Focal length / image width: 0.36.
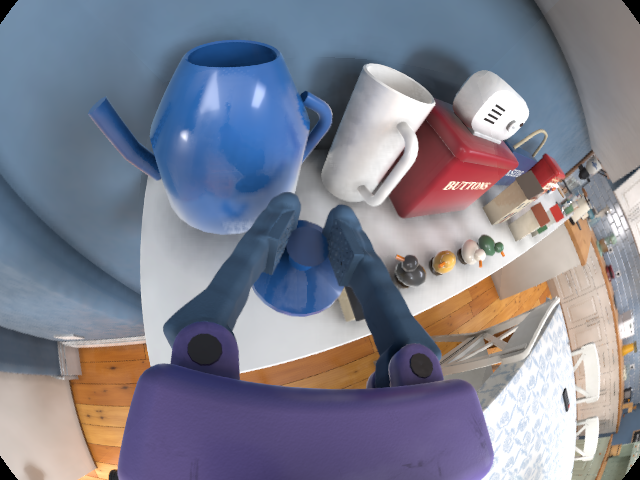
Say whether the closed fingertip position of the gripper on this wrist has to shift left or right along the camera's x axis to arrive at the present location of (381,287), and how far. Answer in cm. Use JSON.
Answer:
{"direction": "right", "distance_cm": 3.1}

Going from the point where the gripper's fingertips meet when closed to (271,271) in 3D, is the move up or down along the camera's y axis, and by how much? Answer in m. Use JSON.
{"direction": "down", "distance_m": 0.026}

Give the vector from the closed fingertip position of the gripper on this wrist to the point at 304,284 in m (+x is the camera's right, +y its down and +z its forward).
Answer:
(-0.004, 0.038, 0.002)

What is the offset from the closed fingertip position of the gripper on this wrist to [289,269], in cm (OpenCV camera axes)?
(-1.3, 2.9, 0.2)

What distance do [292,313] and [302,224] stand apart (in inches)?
2.41

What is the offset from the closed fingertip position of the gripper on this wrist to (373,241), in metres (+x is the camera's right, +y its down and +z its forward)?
(0.067, 0.013, 0.130)

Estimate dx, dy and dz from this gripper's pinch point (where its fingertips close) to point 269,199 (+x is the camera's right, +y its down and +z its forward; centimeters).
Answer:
(-3.2, -1.8, 3.1)

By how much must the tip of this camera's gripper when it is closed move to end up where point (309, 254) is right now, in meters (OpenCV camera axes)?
(0.000, 0.019, -0.011)

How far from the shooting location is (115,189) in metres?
0.231

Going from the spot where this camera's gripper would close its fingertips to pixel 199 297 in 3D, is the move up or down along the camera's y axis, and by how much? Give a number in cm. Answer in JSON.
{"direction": "down", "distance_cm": 2.9}

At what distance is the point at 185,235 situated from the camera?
0.208m

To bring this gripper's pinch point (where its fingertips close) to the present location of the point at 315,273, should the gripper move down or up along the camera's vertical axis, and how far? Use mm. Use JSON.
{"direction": "down", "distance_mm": 32}

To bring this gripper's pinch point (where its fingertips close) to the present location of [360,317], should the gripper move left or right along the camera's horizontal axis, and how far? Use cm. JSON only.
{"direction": "right", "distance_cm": 3.9}

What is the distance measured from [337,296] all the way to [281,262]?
0.136ft

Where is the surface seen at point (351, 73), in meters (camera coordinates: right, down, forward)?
(0.035, -0.186, 0.212)

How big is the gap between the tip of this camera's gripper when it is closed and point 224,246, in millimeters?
121

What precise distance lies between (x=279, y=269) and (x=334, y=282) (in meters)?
0.036

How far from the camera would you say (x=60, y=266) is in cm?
22.7

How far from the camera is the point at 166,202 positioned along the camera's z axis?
0.217 metres

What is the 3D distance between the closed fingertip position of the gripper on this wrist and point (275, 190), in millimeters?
45
